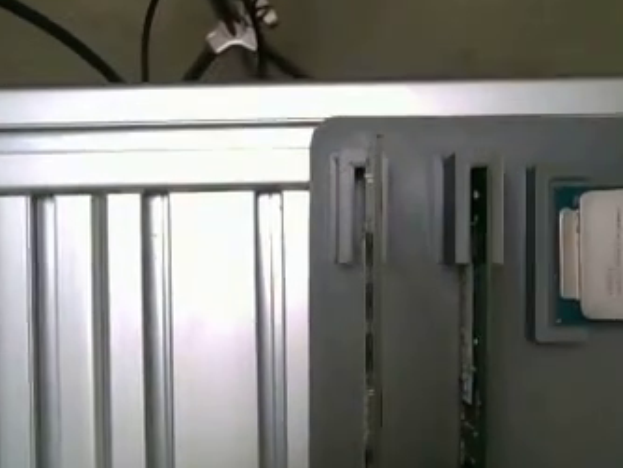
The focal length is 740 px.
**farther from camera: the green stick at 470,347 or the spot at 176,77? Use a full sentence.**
Ranking the green stick at 470,347 and the spot at 176,77 by depth, the farther comes out as the spot at 176,77.

